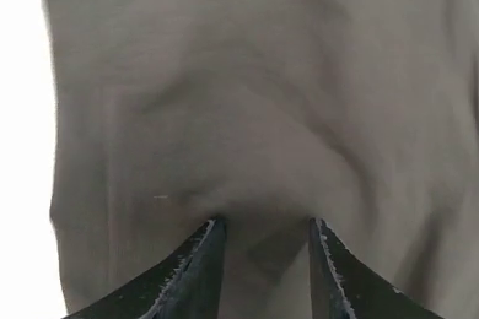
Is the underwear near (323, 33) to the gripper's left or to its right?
right
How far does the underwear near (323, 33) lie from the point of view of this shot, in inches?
~6 inches
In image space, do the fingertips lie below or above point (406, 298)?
above
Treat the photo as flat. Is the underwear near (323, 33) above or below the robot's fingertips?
above
